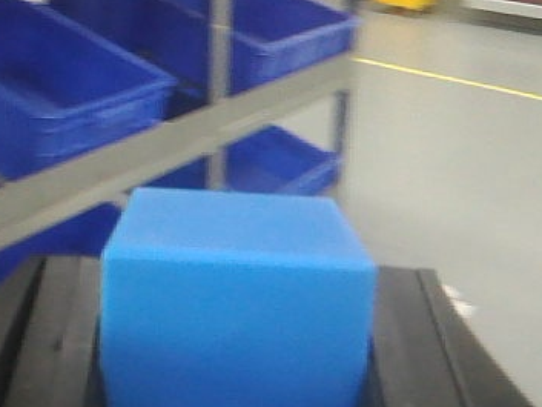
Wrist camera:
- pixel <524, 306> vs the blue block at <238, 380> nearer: the blue block at <238, 380>
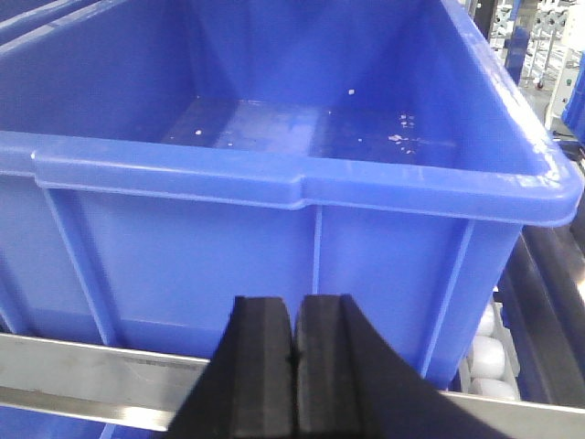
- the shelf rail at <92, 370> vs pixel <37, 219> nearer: pixel <37, 219>
